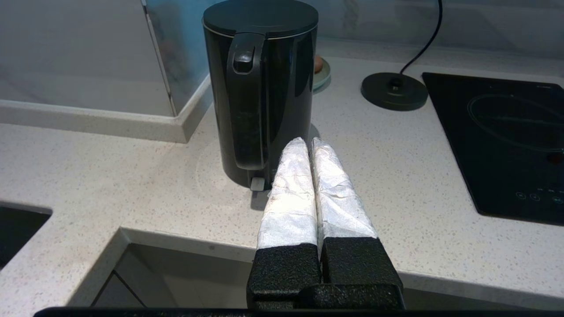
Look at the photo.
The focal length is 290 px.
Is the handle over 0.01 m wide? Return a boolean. True
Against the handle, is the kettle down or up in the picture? up
